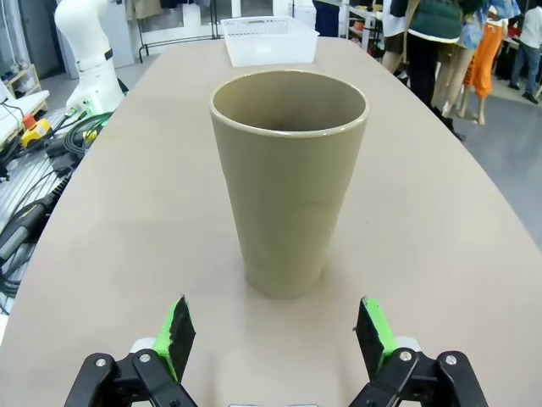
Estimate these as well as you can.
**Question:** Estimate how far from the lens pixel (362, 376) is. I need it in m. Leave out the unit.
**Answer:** 0.197

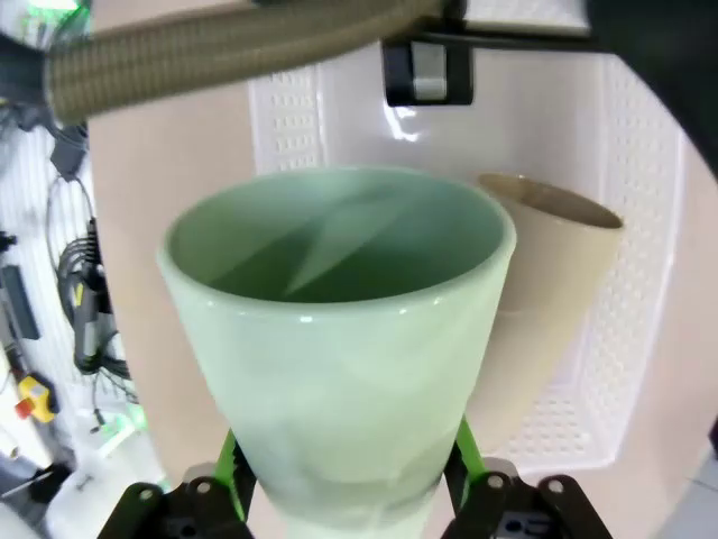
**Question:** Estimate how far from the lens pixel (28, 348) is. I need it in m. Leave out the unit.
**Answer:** 0.647

